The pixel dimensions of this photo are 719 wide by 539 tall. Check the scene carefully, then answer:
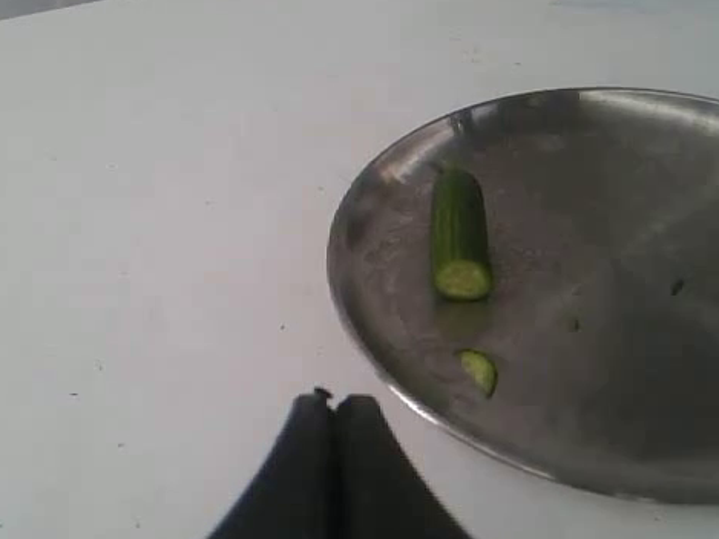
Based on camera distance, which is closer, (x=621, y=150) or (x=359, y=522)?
(x=359, y=522)

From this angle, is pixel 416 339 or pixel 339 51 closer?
pixel 416 339

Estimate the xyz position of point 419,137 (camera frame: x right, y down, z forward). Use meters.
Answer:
(0.033, -0.074, 0.419)

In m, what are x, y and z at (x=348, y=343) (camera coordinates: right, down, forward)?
(-0.005, 0.032, 0.324)

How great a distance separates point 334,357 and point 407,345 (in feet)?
0.101

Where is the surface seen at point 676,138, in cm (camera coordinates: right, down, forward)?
(16.7, -6.9, 40.7)

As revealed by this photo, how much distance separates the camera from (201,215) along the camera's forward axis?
0.409 metres

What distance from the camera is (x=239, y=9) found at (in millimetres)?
656

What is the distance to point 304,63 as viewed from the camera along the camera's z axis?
55.3 centimetres

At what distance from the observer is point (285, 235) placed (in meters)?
0.389

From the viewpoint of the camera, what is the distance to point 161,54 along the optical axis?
59.1 centimetres

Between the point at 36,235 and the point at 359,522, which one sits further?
the point at 36,235

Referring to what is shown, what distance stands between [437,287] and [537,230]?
0.069m

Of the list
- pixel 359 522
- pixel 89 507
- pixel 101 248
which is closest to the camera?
pixel 359 522

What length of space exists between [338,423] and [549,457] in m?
0.189

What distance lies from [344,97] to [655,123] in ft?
0.639

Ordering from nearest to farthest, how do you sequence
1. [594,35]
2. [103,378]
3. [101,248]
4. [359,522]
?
[359,522] < [103,378] < [101,248] < [594,35]

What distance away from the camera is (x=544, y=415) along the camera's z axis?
28.7 cm

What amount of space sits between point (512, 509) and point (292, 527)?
197mm

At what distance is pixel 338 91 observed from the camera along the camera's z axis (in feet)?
1.678

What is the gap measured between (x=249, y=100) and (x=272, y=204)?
0.134 m

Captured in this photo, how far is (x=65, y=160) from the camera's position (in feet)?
1.542

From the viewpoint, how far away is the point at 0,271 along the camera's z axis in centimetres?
38.2
